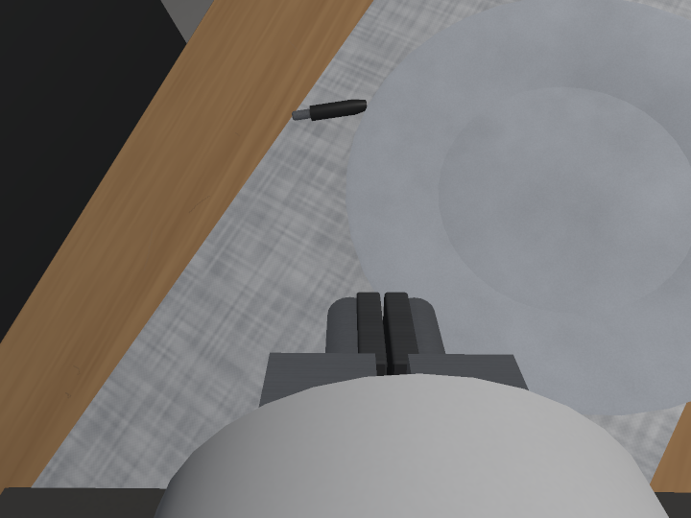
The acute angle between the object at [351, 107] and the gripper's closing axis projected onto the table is 5°.
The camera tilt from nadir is 20°.
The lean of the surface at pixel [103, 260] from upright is 90°.
